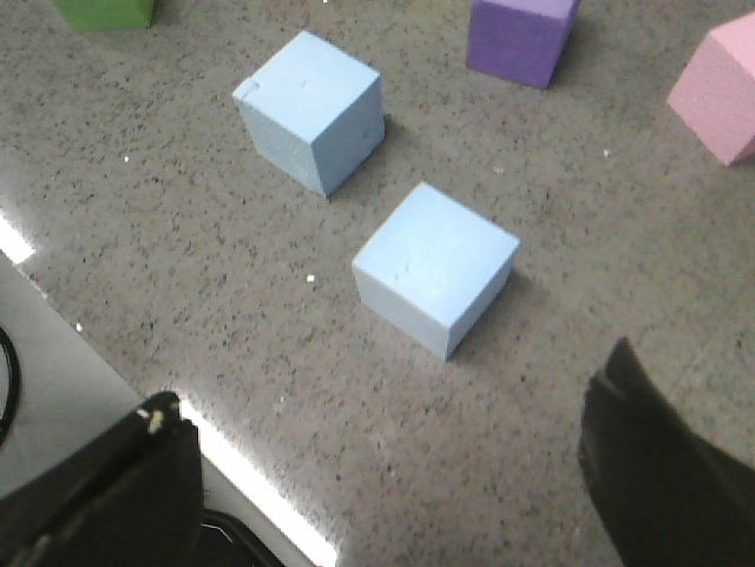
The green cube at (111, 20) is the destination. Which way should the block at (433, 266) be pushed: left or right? Left
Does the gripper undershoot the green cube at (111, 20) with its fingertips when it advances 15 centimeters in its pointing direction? Yes
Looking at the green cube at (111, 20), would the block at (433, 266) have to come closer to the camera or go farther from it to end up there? Farther
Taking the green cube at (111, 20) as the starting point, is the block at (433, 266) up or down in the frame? Down
